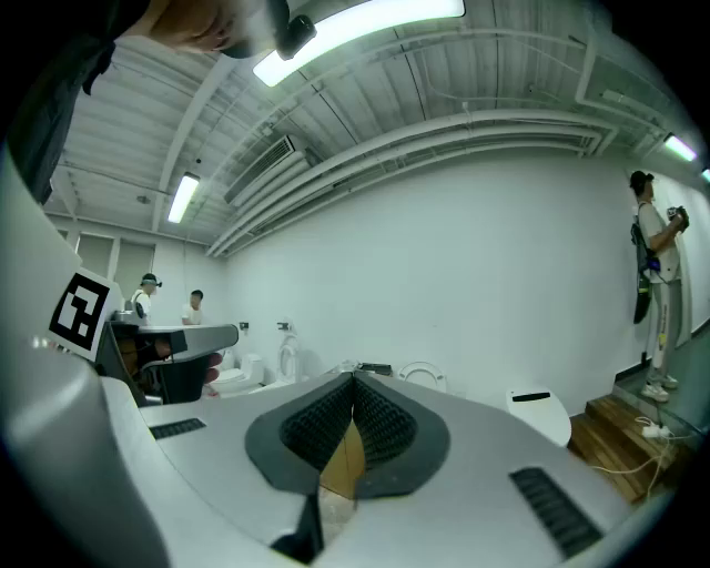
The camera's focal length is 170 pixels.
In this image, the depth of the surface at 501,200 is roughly 114 centimetres.
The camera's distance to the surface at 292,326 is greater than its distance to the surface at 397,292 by 56 centimetres.
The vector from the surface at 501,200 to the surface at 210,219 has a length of 415 centimetres.
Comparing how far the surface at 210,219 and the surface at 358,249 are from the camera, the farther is the surface at 210,219.
